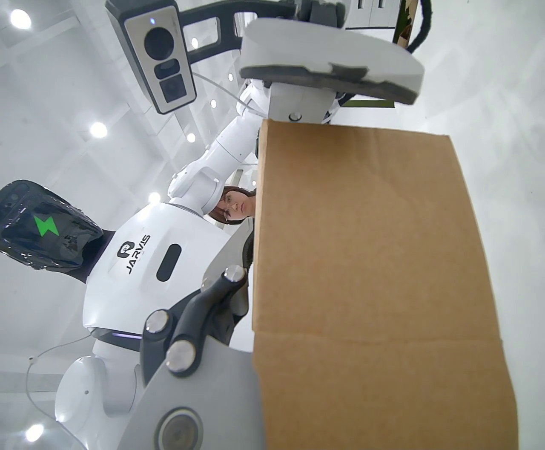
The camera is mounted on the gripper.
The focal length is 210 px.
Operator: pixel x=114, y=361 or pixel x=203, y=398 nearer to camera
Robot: Pixel x=203, y=398
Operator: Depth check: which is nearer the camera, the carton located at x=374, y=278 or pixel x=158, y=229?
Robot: The carton located at x=374, y=278
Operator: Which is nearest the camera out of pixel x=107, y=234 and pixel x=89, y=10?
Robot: Pixel x=107, y=234
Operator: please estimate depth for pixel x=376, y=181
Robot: Around 6.8 centimeters
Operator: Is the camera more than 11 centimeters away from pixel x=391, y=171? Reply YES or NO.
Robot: NO
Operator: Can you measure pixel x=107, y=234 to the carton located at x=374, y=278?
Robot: Around 60.3 centimeters
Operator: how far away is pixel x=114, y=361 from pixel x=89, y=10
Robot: Around 525.0 centimeters
